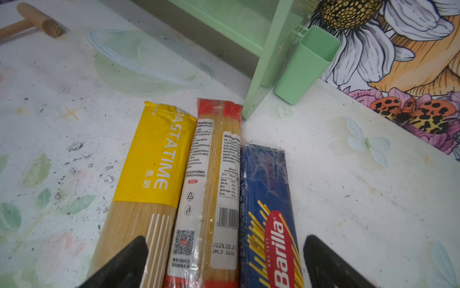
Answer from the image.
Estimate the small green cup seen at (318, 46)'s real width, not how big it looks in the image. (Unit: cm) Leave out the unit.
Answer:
5.5
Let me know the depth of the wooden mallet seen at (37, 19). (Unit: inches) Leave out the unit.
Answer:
11.5
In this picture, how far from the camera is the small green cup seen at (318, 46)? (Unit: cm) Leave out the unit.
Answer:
31.0
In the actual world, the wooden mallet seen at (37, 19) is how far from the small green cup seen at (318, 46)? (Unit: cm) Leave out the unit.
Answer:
52.0
